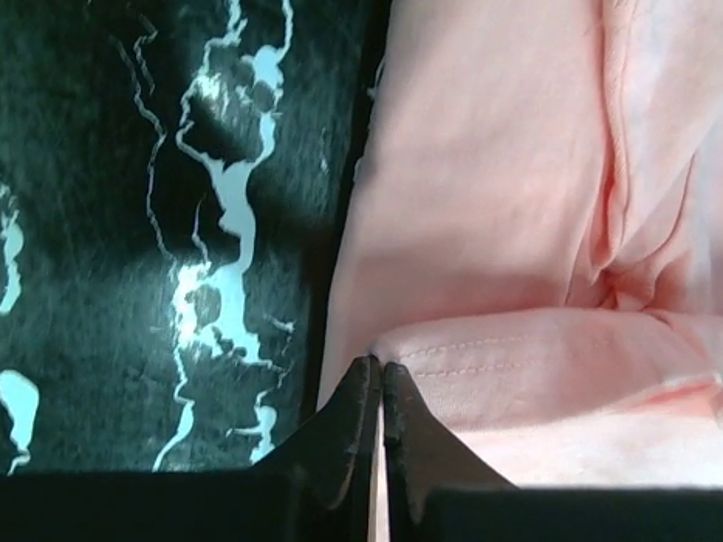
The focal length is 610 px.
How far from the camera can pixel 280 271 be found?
173 millimetres

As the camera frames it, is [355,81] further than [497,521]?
Yes

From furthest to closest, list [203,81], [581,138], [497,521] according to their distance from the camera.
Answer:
[581,138] → [203,81] → [497,521]

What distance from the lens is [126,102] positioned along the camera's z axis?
0.138m

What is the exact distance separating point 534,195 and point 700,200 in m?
0.078

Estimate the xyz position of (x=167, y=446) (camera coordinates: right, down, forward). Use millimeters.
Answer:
(-59, 54, 186)

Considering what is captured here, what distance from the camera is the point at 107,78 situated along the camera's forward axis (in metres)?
0.135

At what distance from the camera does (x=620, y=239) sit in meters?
0.186

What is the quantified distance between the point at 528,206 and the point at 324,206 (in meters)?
0.058

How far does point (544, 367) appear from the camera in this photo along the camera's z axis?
17.3cm

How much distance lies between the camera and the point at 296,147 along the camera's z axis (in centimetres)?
15.8

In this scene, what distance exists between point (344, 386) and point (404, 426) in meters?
0.024

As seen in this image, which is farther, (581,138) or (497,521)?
(581,138)

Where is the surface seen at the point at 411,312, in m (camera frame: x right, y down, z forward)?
(0.015, 0.012, 0.180)

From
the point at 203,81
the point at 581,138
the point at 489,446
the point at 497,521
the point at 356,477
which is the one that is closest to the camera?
the point at 497,521

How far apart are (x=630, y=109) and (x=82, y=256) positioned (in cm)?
14.9

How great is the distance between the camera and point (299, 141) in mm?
158

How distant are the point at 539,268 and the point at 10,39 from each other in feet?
0.476

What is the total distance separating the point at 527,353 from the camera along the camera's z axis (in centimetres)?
17.2

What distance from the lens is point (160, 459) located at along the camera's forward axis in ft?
0.612

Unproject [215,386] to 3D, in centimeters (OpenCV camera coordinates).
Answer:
(-4.4, 3.5, 18.2)

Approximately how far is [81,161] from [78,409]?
0.070m

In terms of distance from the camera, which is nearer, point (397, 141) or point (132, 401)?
point (397, 141)
